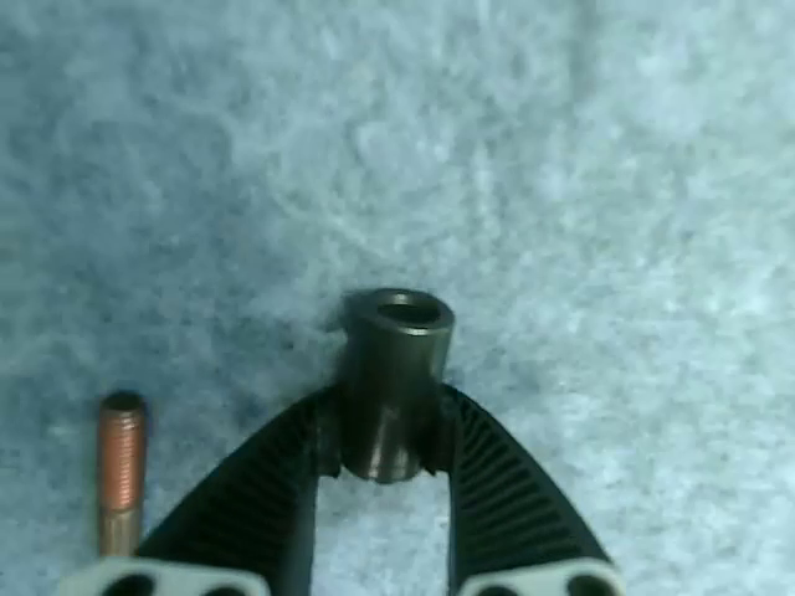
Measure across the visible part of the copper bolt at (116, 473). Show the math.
Actual size ~ 1.0 cm
Opposite edges: (97, 473), (144, 473)
Apparent size = 144 - 97 = 47 px
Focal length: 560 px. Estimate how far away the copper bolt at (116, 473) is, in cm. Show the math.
Depth = focal length * actual size / apparent size = 560 * 1.0 / 47 = 11.9 cm
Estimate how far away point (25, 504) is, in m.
0.144
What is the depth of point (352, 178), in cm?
9.9
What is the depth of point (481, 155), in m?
0.096
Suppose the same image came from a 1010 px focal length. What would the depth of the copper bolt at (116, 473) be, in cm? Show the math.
Depth = focal length * actual size / apparent size = 1010 * 1.0 / 47 = 21.5 cm
